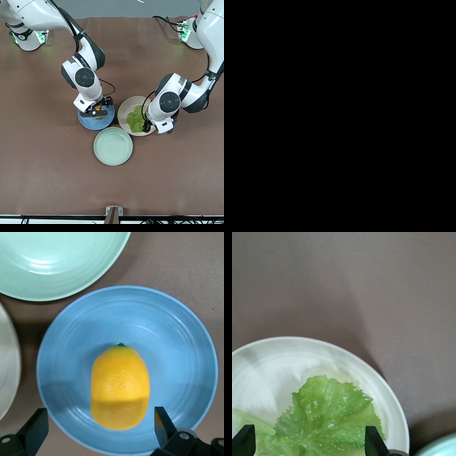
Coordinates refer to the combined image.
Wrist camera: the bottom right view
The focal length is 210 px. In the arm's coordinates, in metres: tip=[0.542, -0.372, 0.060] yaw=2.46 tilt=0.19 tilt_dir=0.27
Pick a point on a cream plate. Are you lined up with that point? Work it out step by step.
Cream plate: at (258, 375)
Spot straight below the gripper: (317, 411)
Offset right in the picture ≈ -0.064 m
Offset up in the picture ≈ 0.033 m
Picture right, in the arm's axes = (cos(yaw), sin(yaw)) = (cos(2.46), sin(2.46)) = (-0.777, 0.630)
Picture up, in the arm's axes = (-sin(yaw), cos(yaw)) = (-0.630, -0.777)
Move = offset right × picture right + offset up × picture up = -0.064 × (-0.777, 0.630) + 0.033 × (-0.630, -0.777) = (0.029, -0.066) m
Goal = tip + move = (0.542, -0.372) + (0.029, -0.066) = (0.571, -0.438) m
Length of the move = √(0.029² + (-0.066)²) = 0.072 m
Lined up (within 0.02 m)? 0.072 ≥ 0.02, so no
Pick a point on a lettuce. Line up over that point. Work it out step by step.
Lettuce: at (324, 430)
Spot straight below the gripper: (317, 411)
Offset right in the picture ≈ 0.006 m
Offset up in the picture ≈ -0.023 m
Picture right, in the arm's axes = (cos(yaw), sin(yaw)) = (cos(2.46), sin(2.46)) = (-0.777, 0.630)
Picture up, in the arm's axes = (-sin(yaw), cos(yaw)) = (-0.630, -0.777)
Move = offset right × picture right + offset up × picture up = 0.006 × (-0.777, 0.630) + (-0.023) × (-0.630, -0.777) = (0.010, 0.022) m
Goal = tip + move = (0.542, -0.372) + (0.010, 0.022) = (0.552, -0.350) m
Length of the move = √(0.010² + 0.022²) = 0.024 m
Lined up before the move (within 0.02 m)? 0.024 ≥ 0.02, so no
